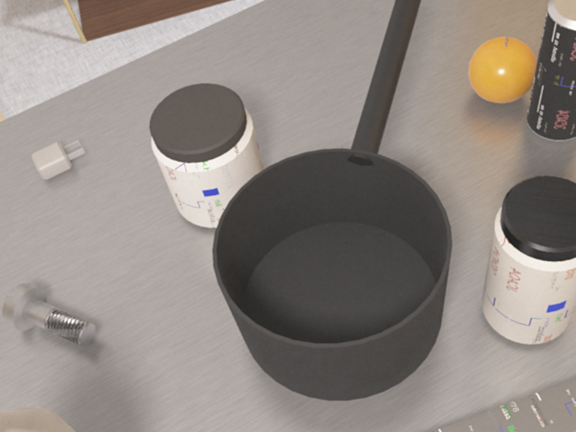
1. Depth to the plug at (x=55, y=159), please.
27.7in, roughly.
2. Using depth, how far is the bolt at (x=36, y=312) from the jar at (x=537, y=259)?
Best guess: 15.3in.
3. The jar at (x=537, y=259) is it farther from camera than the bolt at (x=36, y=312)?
nope
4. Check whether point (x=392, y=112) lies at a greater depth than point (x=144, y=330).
yep
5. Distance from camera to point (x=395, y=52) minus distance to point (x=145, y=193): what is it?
Around -3.7in, I think.
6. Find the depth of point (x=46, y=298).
It's roughly 24.3in from the lens.
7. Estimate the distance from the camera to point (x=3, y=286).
Roughly 25.4in.
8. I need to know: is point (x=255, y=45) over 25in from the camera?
yep
